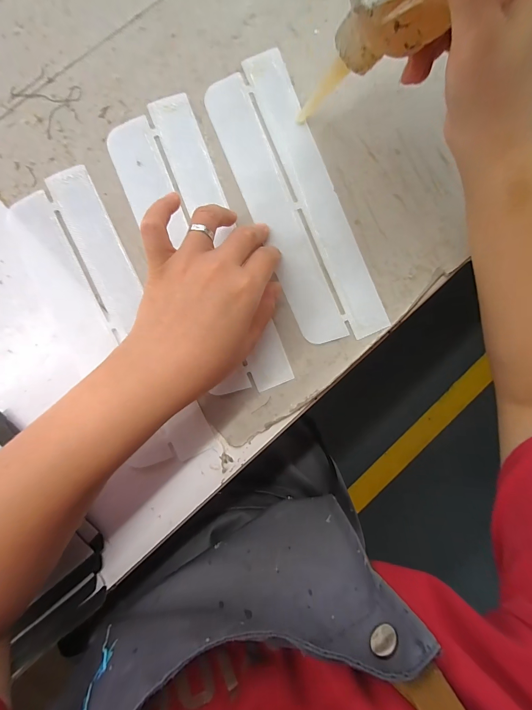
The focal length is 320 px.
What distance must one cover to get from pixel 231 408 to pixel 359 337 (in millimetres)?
117

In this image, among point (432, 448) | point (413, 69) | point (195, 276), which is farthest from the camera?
point (432, 448)

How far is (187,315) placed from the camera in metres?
0.173

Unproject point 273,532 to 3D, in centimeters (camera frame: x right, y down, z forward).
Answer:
(0.6, 13.0, 23.3)

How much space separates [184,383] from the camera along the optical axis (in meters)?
0.171

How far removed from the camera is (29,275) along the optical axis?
0.775 ft

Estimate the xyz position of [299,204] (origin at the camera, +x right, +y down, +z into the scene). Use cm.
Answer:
(2.6, -11.8, 25.0)

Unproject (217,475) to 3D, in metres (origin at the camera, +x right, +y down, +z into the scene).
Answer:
(-0.038, 0.094, 0.248)

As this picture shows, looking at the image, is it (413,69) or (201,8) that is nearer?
(413,69)

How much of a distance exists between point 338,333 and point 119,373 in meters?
0.163

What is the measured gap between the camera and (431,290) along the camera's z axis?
0.859ft

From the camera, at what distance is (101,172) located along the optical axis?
0.773 feet

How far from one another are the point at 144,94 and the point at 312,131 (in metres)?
0.129

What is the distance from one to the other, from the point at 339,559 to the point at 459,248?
9.88 inches

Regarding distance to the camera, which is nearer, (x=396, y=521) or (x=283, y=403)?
(x=283, y=403)

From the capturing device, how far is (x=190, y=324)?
0.565ft

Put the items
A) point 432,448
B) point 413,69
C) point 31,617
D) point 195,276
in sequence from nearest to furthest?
point 195,276
point 413,69
point 31,617
point 432,448

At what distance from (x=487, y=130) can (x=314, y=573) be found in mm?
284

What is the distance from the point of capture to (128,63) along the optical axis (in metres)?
0.233

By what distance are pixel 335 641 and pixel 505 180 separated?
283 mm

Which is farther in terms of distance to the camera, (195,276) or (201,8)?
(201,8)

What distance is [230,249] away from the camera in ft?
0.627

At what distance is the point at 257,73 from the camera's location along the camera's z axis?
0.242 meters
